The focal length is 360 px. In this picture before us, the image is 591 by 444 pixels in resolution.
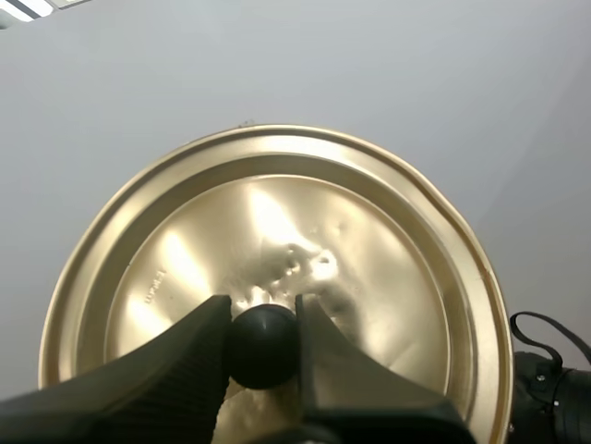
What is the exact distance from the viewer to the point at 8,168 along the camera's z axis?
1.242ft

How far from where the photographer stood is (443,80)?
1.522ft

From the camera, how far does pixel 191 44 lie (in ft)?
1.28

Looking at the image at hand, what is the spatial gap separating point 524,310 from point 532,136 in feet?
0.92

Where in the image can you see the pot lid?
(278,223)

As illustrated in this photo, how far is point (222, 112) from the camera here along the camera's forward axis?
16.05 inches

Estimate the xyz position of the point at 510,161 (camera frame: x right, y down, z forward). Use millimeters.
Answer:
(301, -86, 516)

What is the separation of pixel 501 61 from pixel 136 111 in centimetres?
46.9

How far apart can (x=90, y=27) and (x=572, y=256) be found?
0.75 meters

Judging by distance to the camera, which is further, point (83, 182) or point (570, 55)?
point (570, 55)

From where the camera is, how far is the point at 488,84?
48.1 cm

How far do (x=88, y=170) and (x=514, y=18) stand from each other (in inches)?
22.15

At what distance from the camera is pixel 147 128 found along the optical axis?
39.9 cm

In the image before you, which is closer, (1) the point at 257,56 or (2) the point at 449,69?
(1) the point at 257,56

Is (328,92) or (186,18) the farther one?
(328,92)

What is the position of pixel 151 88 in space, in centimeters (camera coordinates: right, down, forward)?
(-16.7, -14.7, 39.6)

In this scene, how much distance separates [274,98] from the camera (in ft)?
1.37

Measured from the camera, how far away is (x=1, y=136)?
0.37m
